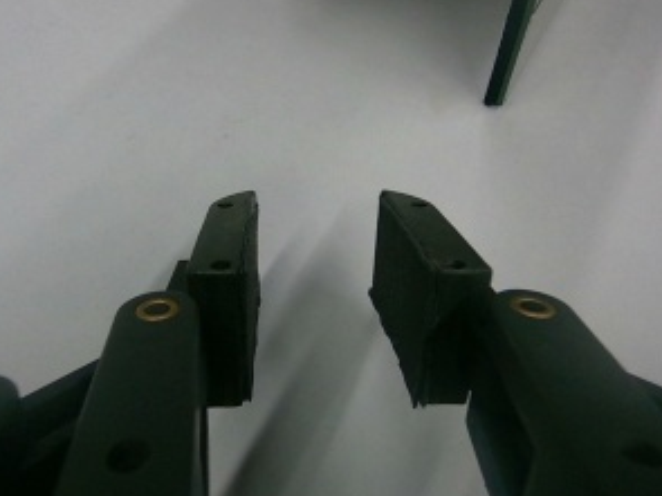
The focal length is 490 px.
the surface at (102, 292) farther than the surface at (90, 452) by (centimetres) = 5.9
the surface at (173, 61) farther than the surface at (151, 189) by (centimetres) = 2.1
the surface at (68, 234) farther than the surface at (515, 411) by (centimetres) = 4.8
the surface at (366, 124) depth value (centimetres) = 14.4
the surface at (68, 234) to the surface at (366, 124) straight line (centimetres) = 8.7
